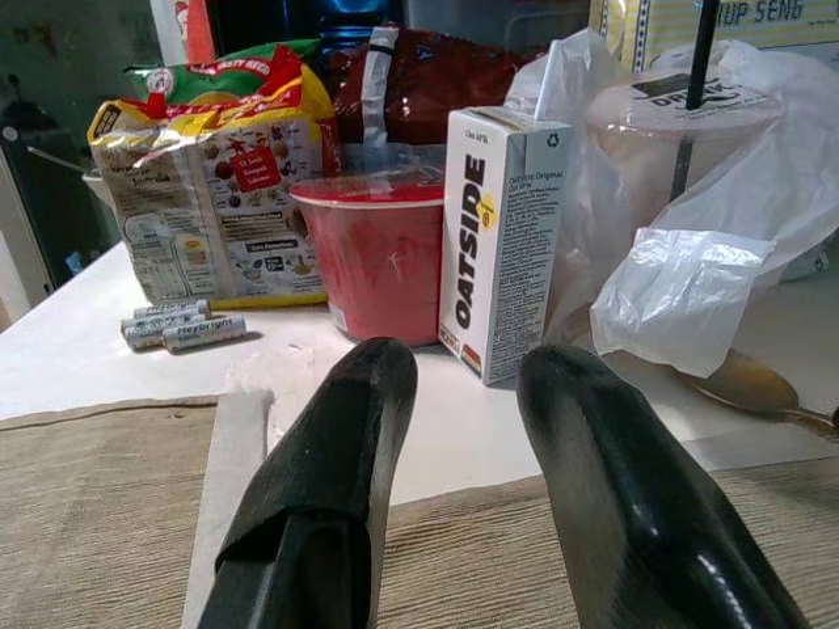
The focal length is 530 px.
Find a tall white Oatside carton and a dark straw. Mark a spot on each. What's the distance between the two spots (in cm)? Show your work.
Tall white Oatside carton: at (502, 236), depth ~ 22.3 cm
Dark straw: at (702, 54), depth ~ 21.1 cm
Offset across the image ~ 10.7 cm
Depth offset = 22.3 - 21.1 = 1.2 cm
Distance = sqrt(offset across the image**2 + depth offset**2) = sqrt(10.7**2 + 1.2**2) = 10.8 cm
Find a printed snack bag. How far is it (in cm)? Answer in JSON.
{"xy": [216, 198], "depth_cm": 34.0}
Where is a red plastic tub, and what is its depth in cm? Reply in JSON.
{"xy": [380, 270], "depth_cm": 28.1}
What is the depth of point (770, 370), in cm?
25.2
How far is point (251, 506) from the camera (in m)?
0.062
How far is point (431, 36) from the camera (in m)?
0.369
